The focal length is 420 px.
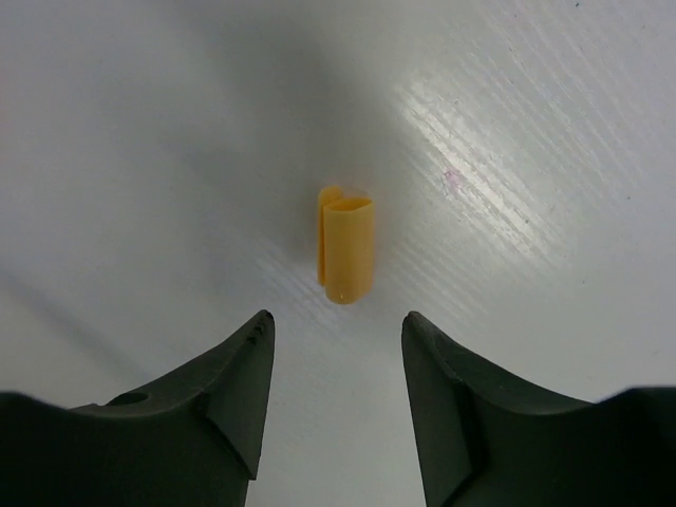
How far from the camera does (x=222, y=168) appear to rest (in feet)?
0.54

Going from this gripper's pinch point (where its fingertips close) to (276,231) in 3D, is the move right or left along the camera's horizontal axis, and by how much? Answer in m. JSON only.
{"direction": "left", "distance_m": 0.026}

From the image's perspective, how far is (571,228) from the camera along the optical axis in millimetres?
168

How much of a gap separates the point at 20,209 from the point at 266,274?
107 mm

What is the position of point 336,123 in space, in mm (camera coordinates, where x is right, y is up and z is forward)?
(-3, 50, 156)

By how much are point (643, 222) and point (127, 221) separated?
0.696ft

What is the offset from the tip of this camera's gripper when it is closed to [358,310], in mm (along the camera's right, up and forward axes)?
(9, -1, 36)

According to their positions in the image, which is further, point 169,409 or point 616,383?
point 616,383

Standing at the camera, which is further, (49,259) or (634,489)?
(49,259)

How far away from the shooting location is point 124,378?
0.20m

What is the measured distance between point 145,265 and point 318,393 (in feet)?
0.33

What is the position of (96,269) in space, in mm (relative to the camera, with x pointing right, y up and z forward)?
(-109, -6, 183)

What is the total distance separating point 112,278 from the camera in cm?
18.4

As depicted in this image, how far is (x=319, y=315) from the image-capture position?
187 mm

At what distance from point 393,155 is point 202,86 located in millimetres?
76

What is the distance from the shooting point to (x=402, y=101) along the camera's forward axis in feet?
0.50

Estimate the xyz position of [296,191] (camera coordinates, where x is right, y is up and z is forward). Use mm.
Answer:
(-19, 26, 166)

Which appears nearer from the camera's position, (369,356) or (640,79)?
(640,79)

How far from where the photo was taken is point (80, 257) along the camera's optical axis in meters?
0.18

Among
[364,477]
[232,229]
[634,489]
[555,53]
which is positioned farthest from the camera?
[364,477]

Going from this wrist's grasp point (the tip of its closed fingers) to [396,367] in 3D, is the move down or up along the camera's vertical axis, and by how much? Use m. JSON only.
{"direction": "down", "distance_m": 0.029}

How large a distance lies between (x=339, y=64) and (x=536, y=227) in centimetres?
10.0

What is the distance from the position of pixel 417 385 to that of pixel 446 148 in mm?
90

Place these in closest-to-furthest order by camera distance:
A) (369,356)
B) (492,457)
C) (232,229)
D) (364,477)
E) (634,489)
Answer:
(634,489) → (492,457) → (232,229) → (369,356) → (364,477)

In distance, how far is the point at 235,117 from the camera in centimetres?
15.7

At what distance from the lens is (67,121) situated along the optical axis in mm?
159

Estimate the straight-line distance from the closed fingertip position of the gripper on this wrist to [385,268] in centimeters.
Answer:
3.9
